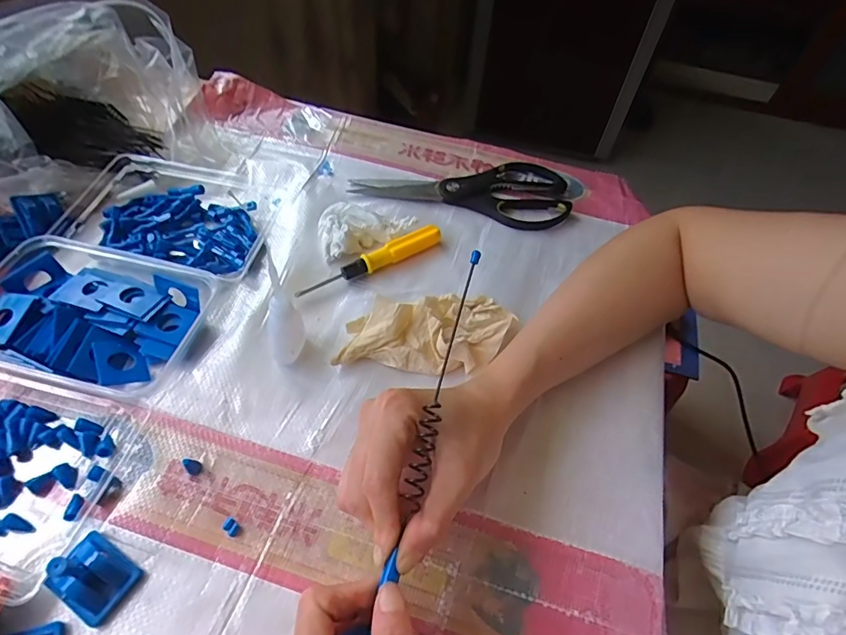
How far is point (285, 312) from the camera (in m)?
0.327
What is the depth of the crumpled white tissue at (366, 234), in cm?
44.6
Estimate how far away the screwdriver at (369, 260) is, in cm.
42.7
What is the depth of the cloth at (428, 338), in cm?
38.0
